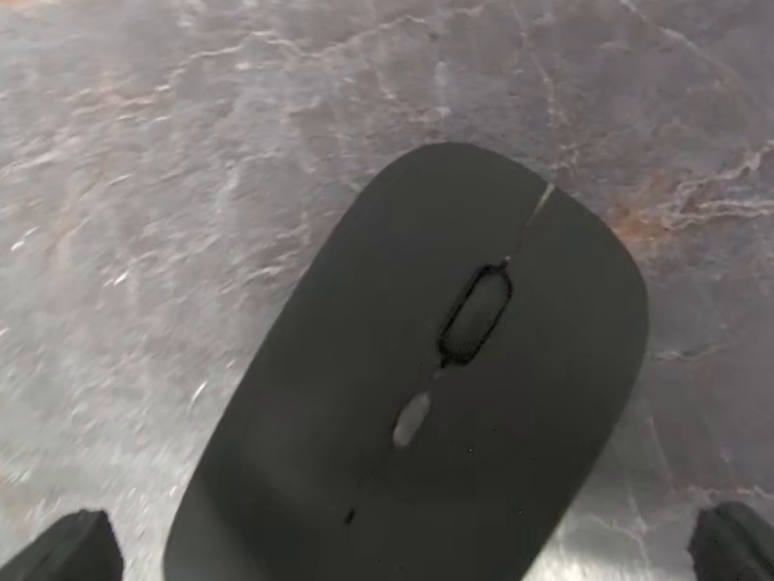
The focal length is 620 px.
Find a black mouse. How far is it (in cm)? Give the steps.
Location: (432, 392)
Edge pixels: (258, 352), (546, 539)
Apparent span = sqrt((546 - 258)^2 + (539 - 352)^2) = 343 px
Real span ≈ 5.6 cm
Depth = focal length * real span / apparent span = 620 * 5.6 / 343 = 10.1 cm
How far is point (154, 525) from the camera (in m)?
0.139
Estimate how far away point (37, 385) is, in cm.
14.5
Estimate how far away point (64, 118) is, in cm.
14.2
